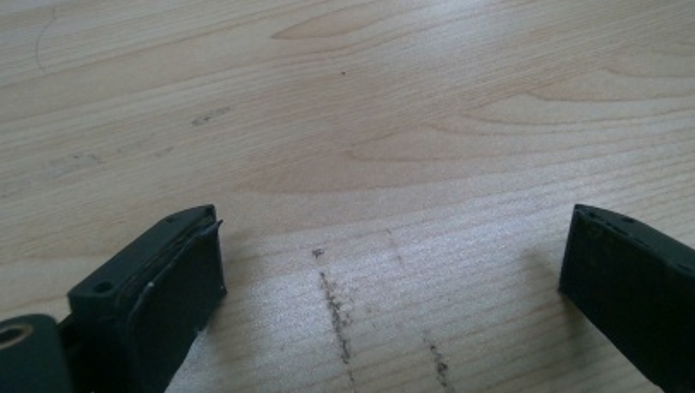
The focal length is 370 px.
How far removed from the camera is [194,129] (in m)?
0.12

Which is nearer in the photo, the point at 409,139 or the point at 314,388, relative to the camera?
the point at 314,388

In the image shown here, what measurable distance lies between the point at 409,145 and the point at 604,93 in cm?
7.0

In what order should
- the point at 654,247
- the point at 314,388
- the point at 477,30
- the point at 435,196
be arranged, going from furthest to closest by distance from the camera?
the point at 477,30 > the point at 435,196 > the point at 314,388 > the point at 654,247

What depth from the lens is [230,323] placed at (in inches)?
3.70

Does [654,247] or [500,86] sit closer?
[654,247]

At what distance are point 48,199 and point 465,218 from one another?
4.77 inches

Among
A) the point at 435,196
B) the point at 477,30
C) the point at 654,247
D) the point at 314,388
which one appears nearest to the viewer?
the point at 654,247

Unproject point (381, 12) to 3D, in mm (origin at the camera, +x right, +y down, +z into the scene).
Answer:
(13, -69, 139)

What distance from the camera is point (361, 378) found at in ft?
0.29

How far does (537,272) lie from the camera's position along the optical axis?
0.10m

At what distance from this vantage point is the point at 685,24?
0.443ft

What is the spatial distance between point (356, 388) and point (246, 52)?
0.370ft

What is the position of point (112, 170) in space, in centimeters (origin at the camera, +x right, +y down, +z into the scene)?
(-7.1, -0.8, 11.3)

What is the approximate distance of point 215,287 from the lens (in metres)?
0.09

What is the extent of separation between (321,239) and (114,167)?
6.8cm

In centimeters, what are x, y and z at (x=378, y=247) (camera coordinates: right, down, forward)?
(0.8, 1.4, 10.2)

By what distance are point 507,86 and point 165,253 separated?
114 mm

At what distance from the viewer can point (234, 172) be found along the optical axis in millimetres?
112

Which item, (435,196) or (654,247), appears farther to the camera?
(435,196)

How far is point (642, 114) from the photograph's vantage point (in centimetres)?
11.9

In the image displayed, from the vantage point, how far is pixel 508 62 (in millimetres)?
129

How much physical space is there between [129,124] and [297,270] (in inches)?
2.90
